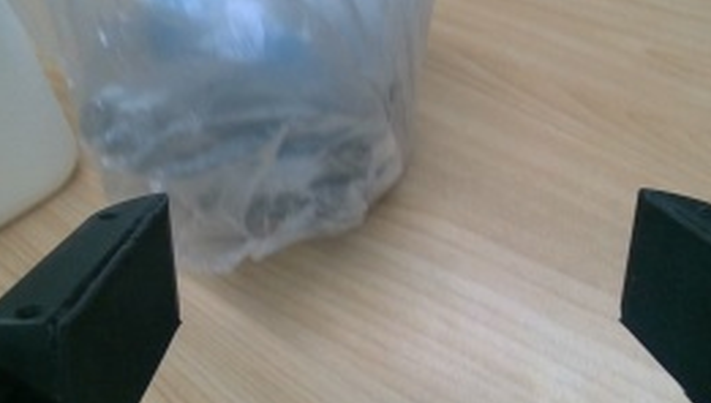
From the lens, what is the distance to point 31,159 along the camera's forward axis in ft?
0.826

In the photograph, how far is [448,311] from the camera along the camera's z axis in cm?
22.8

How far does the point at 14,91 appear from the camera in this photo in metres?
0.229

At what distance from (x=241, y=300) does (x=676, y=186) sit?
195 mm

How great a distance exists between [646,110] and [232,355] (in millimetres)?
228

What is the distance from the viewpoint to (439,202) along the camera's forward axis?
0.261m

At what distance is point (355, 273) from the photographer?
0.240 m

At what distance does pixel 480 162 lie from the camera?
0.276m

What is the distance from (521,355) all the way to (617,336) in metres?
0.037

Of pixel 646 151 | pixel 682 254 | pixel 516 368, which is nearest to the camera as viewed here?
pixel 682 254

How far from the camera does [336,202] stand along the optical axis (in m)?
0.207

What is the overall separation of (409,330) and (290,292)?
0.050 metres

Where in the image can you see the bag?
(251, 66)

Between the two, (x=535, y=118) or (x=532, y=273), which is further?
(x=535, y=118)

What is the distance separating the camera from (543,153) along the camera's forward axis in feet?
0.911

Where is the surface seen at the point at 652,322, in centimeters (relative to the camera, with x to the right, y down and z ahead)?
(4.5, 1.8, 8.9)

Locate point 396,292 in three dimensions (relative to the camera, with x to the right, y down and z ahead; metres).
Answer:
(0.016, 0.036, 0.234)

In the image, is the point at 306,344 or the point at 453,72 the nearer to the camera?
the point at 306,344
